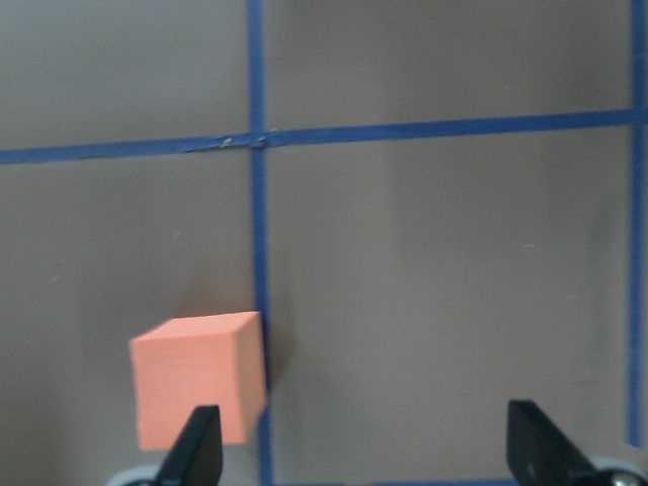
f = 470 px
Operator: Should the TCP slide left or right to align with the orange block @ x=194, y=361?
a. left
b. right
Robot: a. left
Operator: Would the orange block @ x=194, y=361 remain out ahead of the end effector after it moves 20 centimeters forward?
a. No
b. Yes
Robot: a. No
